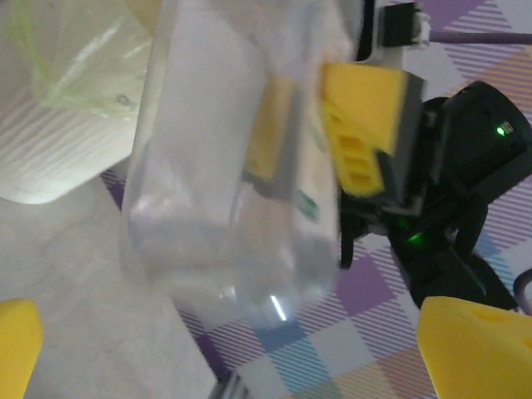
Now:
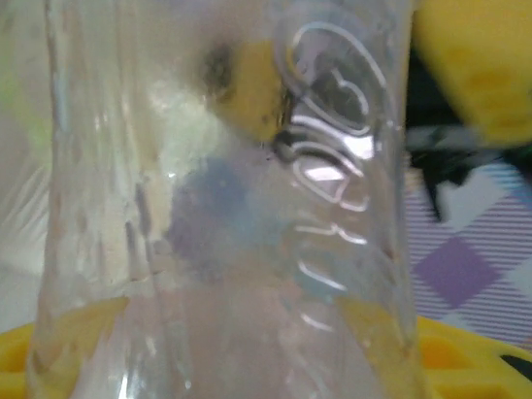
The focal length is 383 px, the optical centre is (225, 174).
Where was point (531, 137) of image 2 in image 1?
moved
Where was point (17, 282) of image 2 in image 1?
out of view
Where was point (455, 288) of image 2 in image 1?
[359, 303]
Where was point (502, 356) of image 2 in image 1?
on the gripper
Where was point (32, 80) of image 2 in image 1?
[48, 23]
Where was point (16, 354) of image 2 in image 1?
on the gripper
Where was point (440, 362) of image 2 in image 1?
on the gripper
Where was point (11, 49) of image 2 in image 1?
out of view
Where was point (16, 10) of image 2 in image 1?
out of view
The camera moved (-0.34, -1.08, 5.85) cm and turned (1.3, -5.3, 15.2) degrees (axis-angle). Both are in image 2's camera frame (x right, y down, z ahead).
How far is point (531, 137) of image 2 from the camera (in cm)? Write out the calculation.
Match in image 1: it moved, so can't triangulate
Depth ~ 11.9 cm
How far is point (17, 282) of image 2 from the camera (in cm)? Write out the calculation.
Match in image 1: out of view, so can't triangulate
Depth ~ 42.8 cm
